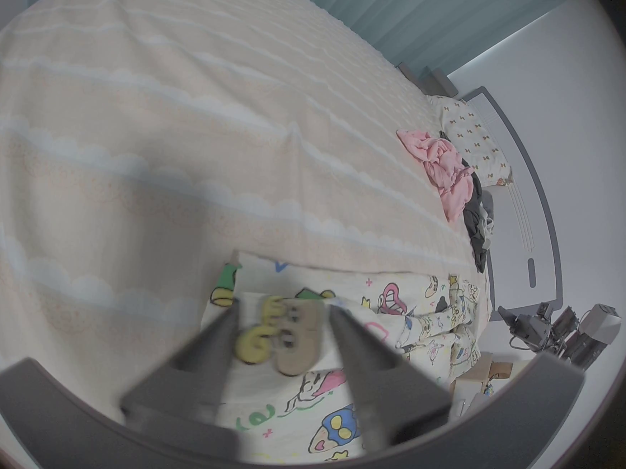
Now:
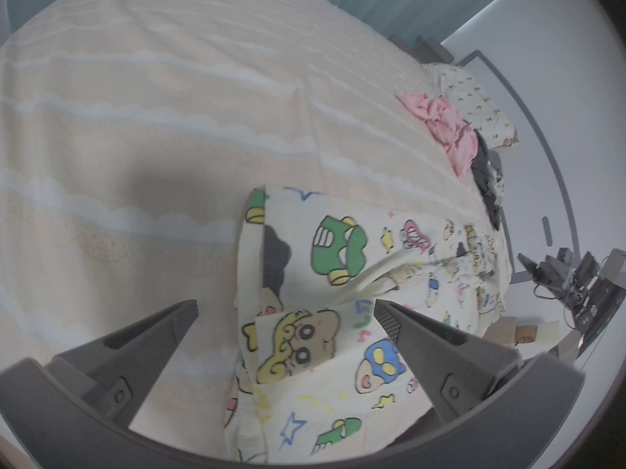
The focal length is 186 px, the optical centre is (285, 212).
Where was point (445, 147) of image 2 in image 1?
[439, 191]
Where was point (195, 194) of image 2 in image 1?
[159, 268]
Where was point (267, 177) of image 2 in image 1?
[241, 245]
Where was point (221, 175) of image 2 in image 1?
[188, 246]
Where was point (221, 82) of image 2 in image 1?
[204, 120]
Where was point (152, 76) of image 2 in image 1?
[127, 107]
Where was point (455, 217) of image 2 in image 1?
[440, 270]
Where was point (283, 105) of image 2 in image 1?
[271, 153]
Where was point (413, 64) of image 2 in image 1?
[417, 96]
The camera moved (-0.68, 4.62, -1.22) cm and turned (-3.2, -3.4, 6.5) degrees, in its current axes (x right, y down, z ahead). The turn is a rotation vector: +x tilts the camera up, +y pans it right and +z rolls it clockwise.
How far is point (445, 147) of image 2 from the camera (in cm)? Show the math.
In image 1: (439, 191)
Lens distortion: too large to triangulate
Depth by eye ≈ 36.9 cm
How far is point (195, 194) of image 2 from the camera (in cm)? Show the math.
In image 1: (159, 268)
Lens distortion: too large to triangulate
Depth by eye ≈ 11.1 cm
